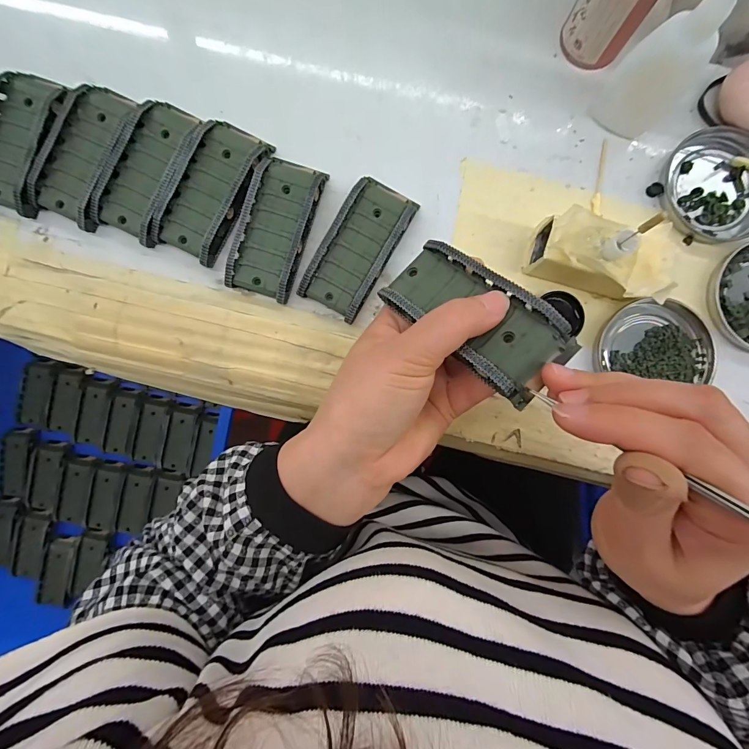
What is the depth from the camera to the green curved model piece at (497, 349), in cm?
18.8
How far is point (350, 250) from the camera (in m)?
0.245
